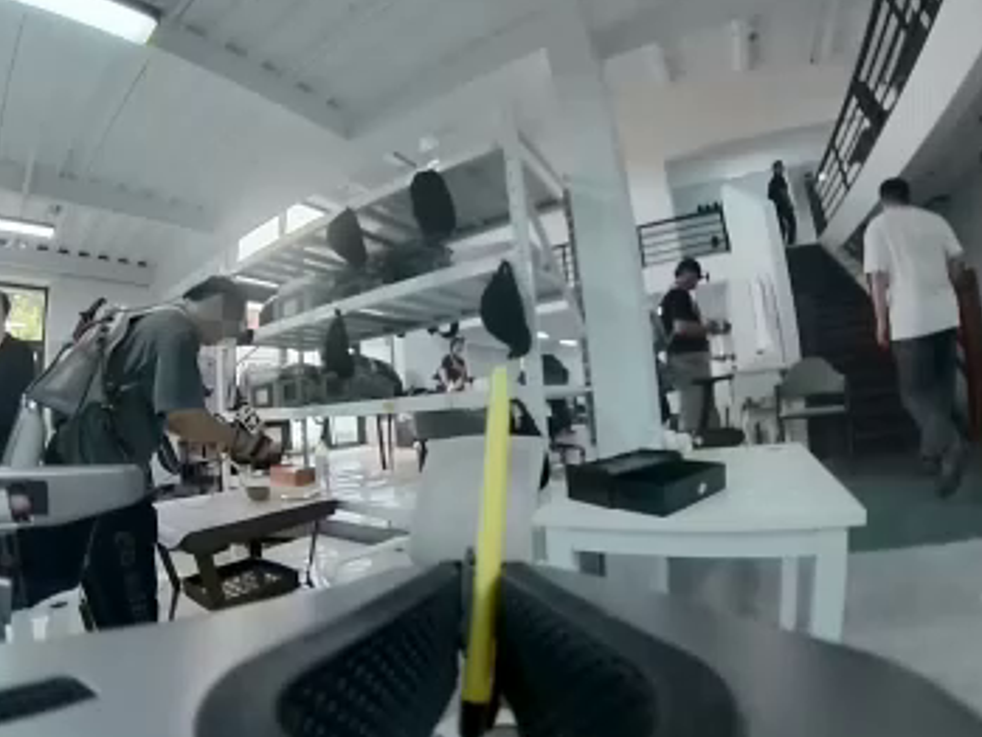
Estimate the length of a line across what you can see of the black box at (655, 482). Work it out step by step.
Real size ≈ 33.3 cm
Edges: (566, 482), (724, 482)
Size in pixels = 724 - 566 = 158 px
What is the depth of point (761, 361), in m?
3.377
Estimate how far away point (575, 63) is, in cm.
168.1
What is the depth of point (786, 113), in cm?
449.0
